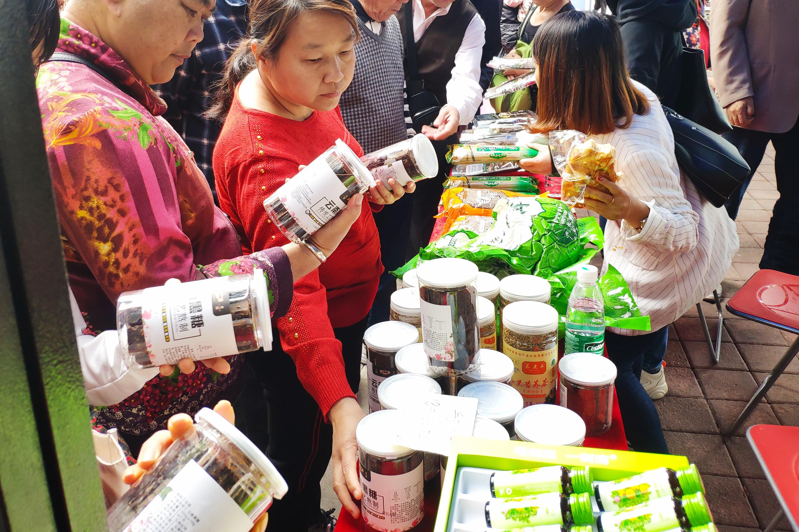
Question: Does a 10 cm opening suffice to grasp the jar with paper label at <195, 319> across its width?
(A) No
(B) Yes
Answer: (B)

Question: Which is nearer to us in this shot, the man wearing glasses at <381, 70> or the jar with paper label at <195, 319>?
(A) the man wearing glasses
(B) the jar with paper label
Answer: (B)

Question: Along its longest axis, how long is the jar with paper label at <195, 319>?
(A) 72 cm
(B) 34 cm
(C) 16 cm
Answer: (C)

